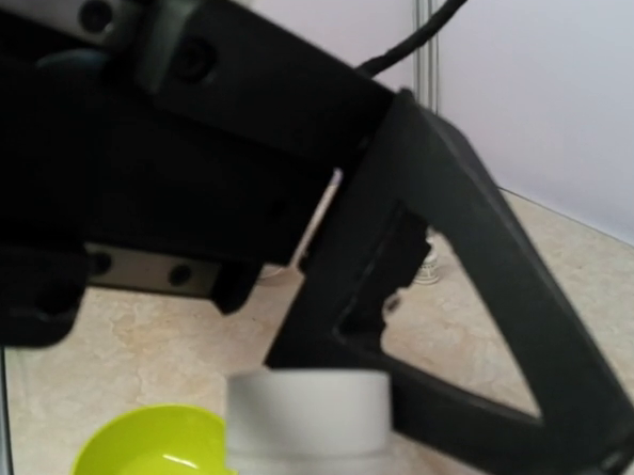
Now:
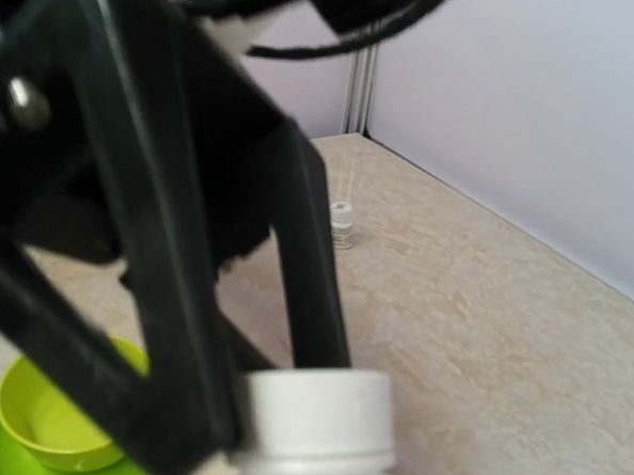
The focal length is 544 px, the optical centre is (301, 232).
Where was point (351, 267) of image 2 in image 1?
[441, 302]
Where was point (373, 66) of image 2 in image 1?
[435, 88]
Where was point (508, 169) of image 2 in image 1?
[593, 175]
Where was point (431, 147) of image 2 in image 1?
[508, 164]
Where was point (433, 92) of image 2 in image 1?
[502, 106]
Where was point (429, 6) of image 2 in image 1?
moved
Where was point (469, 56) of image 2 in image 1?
[534, 62]
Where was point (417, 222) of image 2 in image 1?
hidden
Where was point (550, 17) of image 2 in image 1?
[614, 7]
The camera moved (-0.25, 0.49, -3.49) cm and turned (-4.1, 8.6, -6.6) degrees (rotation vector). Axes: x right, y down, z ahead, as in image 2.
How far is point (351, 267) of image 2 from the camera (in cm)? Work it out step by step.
In image 1: (441, 302)
Lens distortion: small
With the camera's turn undone = (441, 302) rotated by (4.1, -8.6, 6.6) degrees = (350, 272)
Parallax in y = 272 - 267 = 5 px, too small to triangulate
Depth by eye ≈ 61.0 cm
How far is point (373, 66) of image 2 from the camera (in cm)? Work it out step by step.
In image 1: (435, 88)
Lens distortion: small
With the camera's turn undone = (435, 88) rotated by (4.1, -8.6, 6.6) degrees = (370, 62)
Parallax in y = 62 - 66 = -4 px, too small to triangulate
Depth by eye ≈ 96.9 cm
